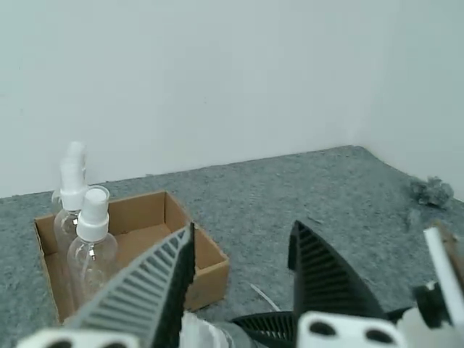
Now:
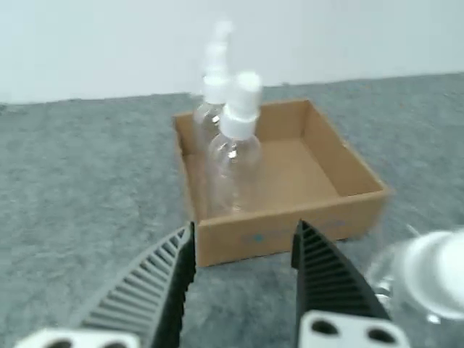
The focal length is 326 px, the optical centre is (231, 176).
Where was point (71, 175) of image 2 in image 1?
out of view
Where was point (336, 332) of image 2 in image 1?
on the gripper
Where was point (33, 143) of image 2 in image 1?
out of view
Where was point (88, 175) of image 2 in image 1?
out of view
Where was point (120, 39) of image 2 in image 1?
out of view
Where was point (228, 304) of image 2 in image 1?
out of view
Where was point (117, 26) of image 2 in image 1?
out of view
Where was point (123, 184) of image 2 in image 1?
out of view
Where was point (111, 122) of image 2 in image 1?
out of view
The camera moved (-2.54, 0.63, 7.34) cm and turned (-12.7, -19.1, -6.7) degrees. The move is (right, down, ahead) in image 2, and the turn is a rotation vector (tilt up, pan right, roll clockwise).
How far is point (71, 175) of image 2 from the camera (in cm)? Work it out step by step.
Match in image 1: out of view, so can't triangulate
Depth ~ 37.0 cm
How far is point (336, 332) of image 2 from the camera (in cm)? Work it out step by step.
Match in image 1: it moves with the camera, so can't triangulate
Depth ~ 7.2 cm
